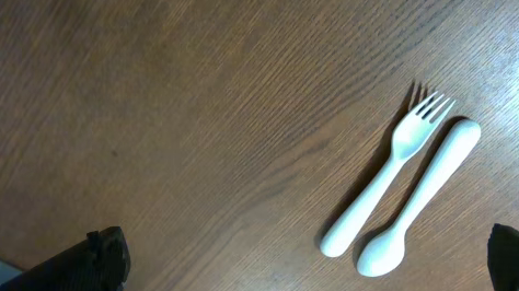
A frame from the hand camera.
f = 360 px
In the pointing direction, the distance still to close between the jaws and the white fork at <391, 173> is 6 inches.
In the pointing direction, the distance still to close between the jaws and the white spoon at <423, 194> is 6 inches.
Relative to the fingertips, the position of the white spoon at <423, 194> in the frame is higher.
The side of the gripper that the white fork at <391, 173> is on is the right.
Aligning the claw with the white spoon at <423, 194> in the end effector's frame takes 4 inches to the right and 4 inches down.
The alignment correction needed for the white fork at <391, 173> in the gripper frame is 3 inches to the right and 3 inches down.
